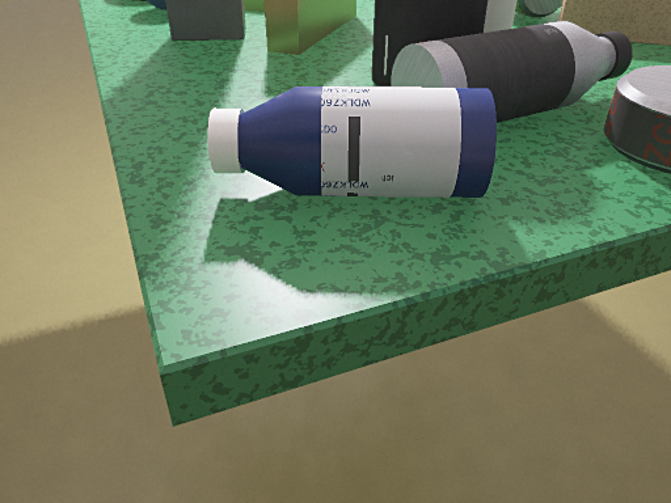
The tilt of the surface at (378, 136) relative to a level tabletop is 60°.
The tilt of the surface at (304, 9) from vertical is 0°.
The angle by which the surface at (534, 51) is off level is 44°.
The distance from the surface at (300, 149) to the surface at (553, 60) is 174 mm.
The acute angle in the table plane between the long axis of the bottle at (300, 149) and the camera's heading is 89°.
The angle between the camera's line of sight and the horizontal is 35°.
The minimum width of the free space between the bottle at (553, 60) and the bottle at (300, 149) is 17 mm.
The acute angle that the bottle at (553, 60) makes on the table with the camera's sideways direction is 28°.
